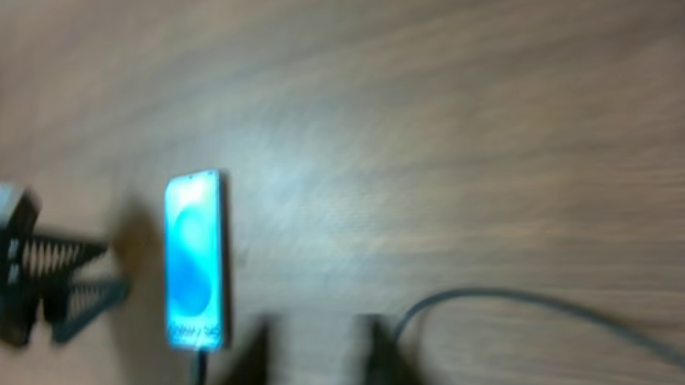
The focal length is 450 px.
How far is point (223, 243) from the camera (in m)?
0.374
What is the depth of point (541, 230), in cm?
24.5
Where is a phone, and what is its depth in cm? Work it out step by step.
Pixel: (195, 191)
Edge pixels: (195, 173), (197, 348)
Size in pixels = √((197 − 195)² + (348 − 173)²) = 175 px
Physical size ≈ 14.7 cm
Depth = focal length × physical size ÷ size in pixels = 450 × 14.7 ÷ 175 = 37.8 cm
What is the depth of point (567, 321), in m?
0.233
